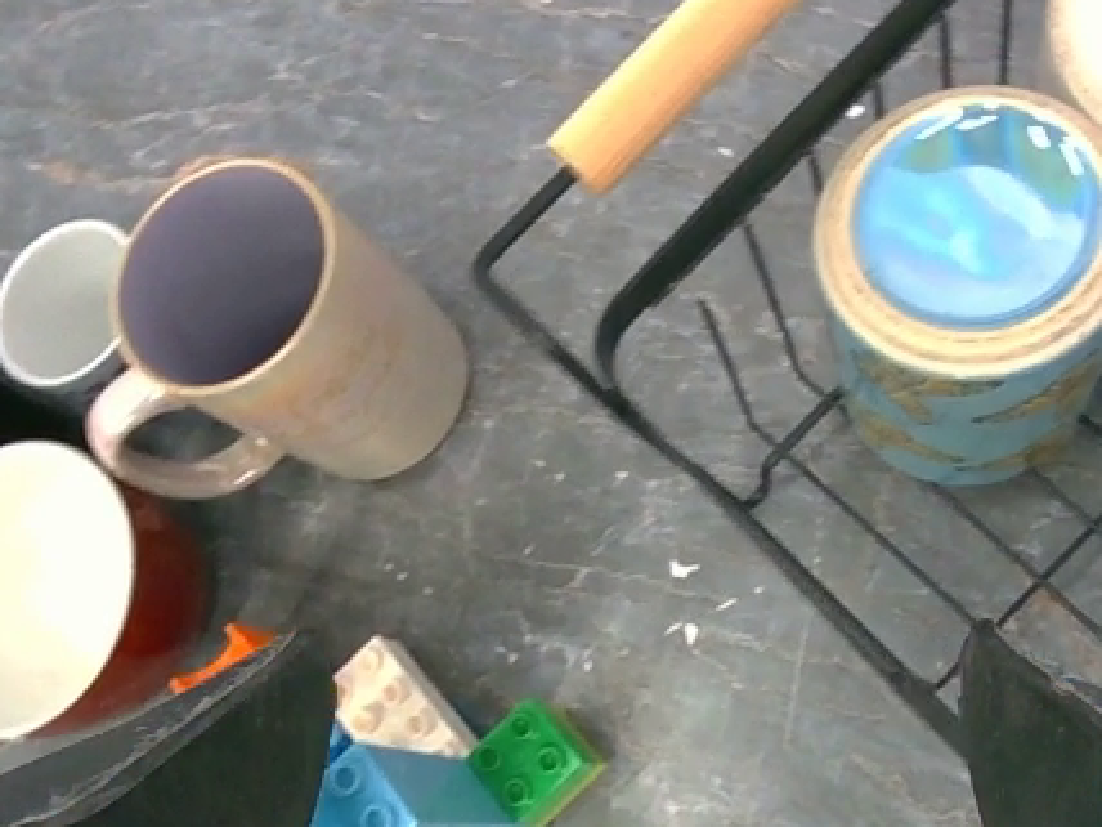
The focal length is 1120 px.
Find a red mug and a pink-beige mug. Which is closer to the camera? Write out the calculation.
Red mug: at (47, 593), depth ≈ 46.8 cm
Pink-beige mug: at (222, 269), depth ≈ 40.8 cm
Depths: 40.8 < 46.8
Closer: pink-beige mug
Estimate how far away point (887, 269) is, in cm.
28.7
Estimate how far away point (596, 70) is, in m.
0.49
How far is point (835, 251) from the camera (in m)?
0.29
